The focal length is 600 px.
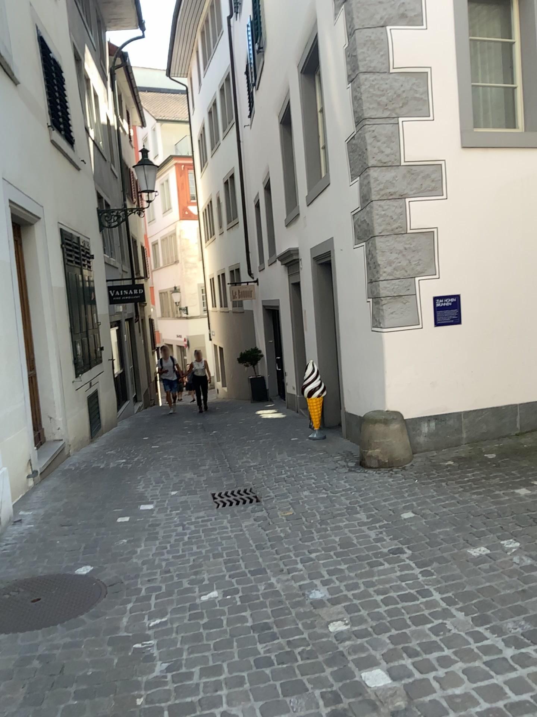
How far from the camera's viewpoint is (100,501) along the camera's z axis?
495cm

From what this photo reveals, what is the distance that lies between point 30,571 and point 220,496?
1.65m

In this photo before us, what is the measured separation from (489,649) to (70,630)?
191cm

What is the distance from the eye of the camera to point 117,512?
4645 millimetres

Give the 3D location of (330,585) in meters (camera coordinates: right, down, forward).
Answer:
(0.31, 1.19, 3.11)

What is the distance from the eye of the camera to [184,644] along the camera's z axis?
268cm

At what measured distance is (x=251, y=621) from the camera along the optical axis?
2814 millimetres

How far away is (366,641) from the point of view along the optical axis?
2.56 metres

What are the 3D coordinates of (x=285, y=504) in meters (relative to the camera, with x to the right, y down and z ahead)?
(0.12, 1.13, 4.56)

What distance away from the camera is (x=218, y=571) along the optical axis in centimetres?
344

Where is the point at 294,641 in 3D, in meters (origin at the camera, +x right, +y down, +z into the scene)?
(0.11, 1.24, 2.61)

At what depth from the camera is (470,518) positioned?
3.82 metres

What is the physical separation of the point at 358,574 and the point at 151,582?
1.16m

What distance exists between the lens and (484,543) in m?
3.40

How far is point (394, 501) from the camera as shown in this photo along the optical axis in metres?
4.33
